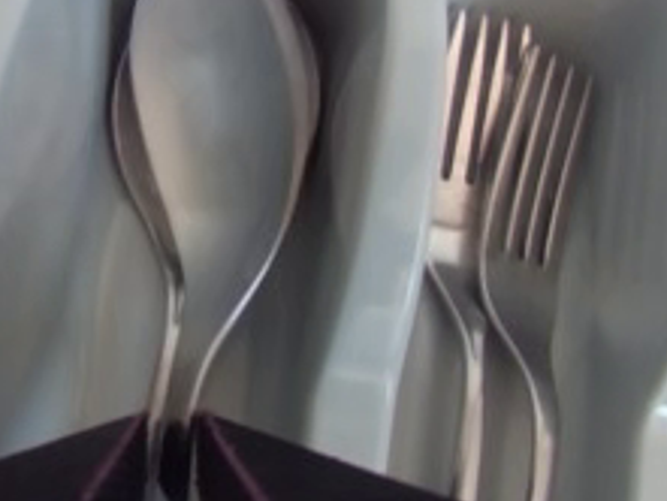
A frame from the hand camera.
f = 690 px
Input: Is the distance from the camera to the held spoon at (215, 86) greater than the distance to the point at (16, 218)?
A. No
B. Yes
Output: B. Yes
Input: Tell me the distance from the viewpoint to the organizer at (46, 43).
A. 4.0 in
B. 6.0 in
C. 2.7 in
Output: A. 4.0 in
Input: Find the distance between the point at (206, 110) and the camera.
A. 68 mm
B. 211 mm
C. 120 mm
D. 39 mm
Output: C. 120 mm
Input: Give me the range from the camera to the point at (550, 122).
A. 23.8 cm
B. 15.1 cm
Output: B. 15.1 cm
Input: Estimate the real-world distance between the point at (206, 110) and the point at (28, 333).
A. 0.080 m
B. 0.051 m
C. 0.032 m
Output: B. 0.051 m
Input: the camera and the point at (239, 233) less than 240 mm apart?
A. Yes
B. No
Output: A. Yes
